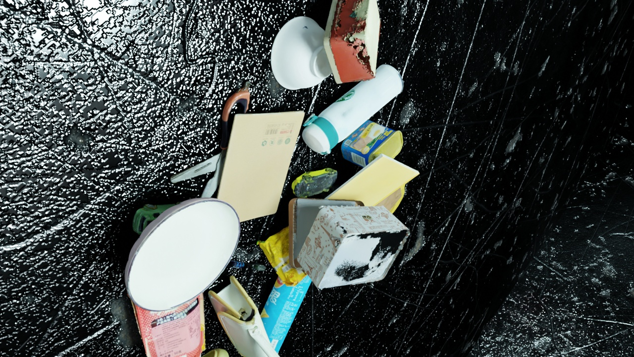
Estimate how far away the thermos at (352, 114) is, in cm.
85.4
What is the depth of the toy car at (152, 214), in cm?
67.5
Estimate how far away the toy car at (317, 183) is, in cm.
88.5
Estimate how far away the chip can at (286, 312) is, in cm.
94.8
